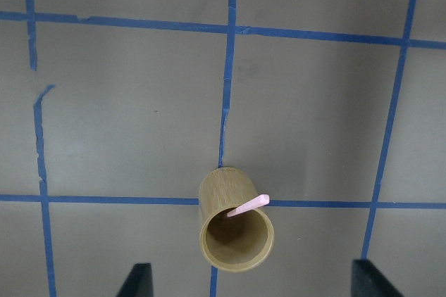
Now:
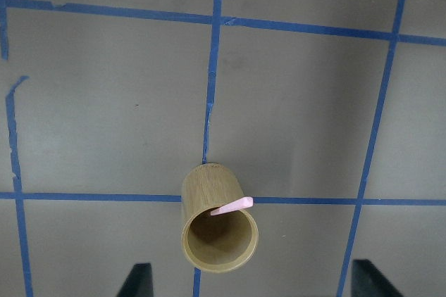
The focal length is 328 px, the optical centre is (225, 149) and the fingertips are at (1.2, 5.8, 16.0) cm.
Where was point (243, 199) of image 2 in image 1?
[259, 196]
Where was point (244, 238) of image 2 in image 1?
[260, 238]
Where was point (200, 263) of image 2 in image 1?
[217, 262]
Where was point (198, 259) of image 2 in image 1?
[216, 258]
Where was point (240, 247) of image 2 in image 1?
[256, 247]
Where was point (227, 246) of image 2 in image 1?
[243, 247]
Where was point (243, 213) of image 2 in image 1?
[259, 214]
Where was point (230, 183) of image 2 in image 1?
[246, 185]
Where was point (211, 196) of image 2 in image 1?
[227, 197]
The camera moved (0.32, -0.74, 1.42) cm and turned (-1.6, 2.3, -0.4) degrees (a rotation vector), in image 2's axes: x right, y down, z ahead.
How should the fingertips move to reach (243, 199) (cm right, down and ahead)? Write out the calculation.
In image 1: (259, 196)
Lens distortion: small
Corrected for the turn = (259, 196) rotated by (1.6, -2.3, 0.4) degrees = (245, 187)
Shift in y = 187 - 199 = -12 px
Pixels from centre = 187 - 149 = 38 px
Depth = (focal length * move down - pixels from centre * move ahead) / shift = (328 * (-0.74) - 38 * 1.42) / (-12) = (-242.72 - 53.96) / (-12) = -296.68 / (-12) = 24.7 cm
Right of the camera = (x - centre x) * depth / focal length = (243 - 225) * 24.7 / 328 = 1.4 cm
Down from the camera = (y - centre y) * depth / focal length = (199 - 149) * 24.7 / 328 = 3.8 cm
From the fingertips = (right, down, depth) - fingertips = (1.4, 3.8, 24.7) - (1.2, 5.8, 16.0) = (0.2, -2.0, 8.7) cm
Between the fingers? no
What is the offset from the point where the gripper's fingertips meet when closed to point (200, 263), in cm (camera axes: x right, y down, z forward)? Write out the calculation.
In image 1: (217, 262)
Lens distortion: small
Corrected for the turn = (217, 262) rotated by (1.6, -2.3, 0.4) degrees = (203, 252)
Shift in y = 252 - 263 = -11 px
Pixels from centre = 252 - 149 = 103 px
Depth = (focal length * move down - pixels from centre * move ahead) / shift = (328 * (-0.74) - 103 * 1.42) / (-11) = (-242.72 - 146.26) / (-11) = -388.98 / (-11) = 35.4 cm
Right of the camera = (x - centre x) * depth / focal length = (200 - 225) * 35.4 / 328 = -2.7 cm
Down from the camera = (y - centre y) * depth / focal length = (263 - 149) * 35.4 / 328 = 12.3 cm
From the fingertips = (right, down, depth) - fingertips = (-2.7, 12.3, 35.4) - (1.2, 5.8, 16.0) = (-3.9, 6.5, 19.4) cm
Between the fingers? no
